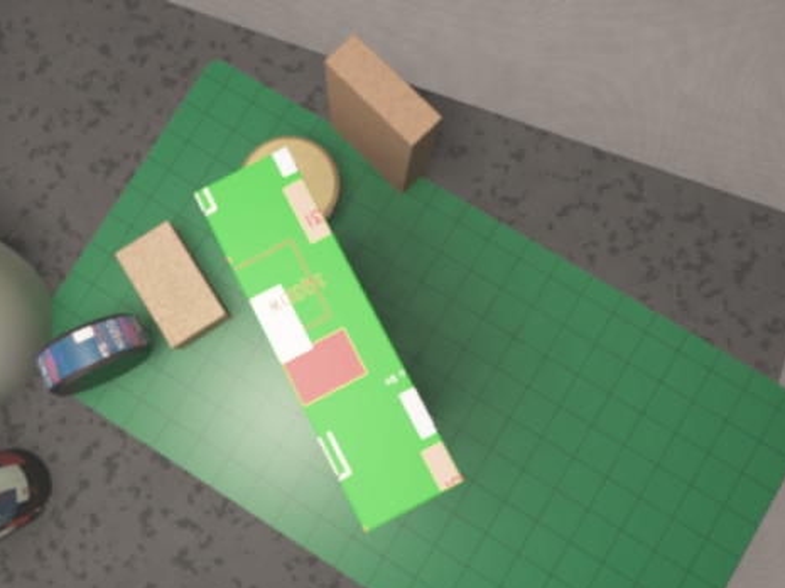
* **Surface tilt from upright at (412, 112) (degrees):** 90 degrees
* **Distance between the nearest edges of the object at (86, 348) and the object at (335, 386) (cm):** 10.6 cm
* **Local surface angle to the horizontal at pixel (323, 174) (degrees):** 2 degrees
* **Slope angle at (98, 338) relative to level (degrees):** 28 degrees
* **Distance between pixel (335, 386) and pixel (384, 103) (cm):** 23.6 cm
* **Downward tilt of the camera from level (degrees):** 82 degrees
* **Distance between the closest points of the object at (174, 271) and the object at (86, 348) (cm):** 1.0 cm
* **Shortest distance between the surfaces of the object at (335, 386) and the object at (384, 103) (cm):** 8.5 cm
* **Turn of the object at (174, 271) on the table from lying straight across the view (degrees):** 57 degrees
